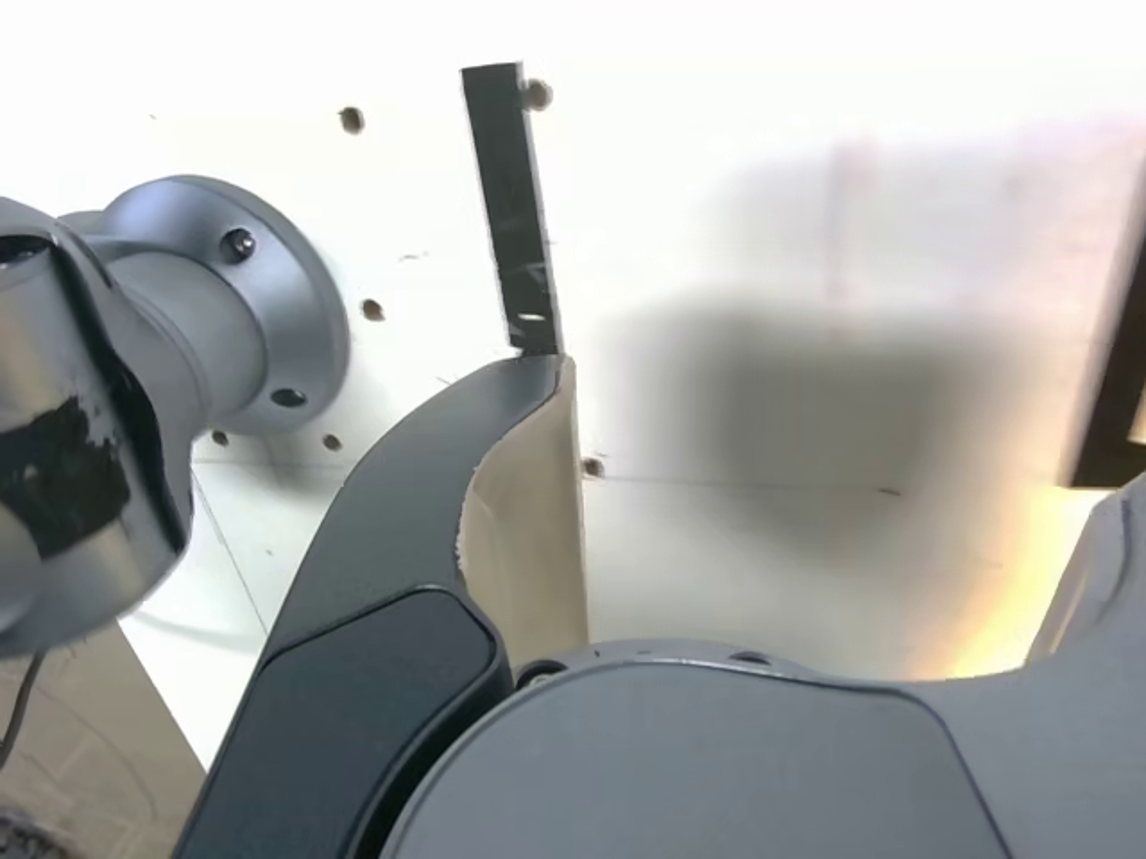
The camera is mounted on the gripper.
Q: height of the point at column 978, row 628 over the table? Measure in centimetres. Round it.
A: Approx. 0 cm.
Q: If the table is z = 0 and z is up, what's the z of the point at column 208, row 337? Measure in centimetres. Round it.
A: Approx. 4 cm.
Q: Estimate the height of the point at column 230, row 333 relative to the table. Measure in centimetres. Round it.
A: Approx. 3 cm.
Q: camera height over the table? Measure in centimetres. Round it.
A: Approx. 23 cm.
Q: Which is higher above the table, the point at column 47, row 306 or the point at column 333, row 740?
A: The point at column 333, row 740.
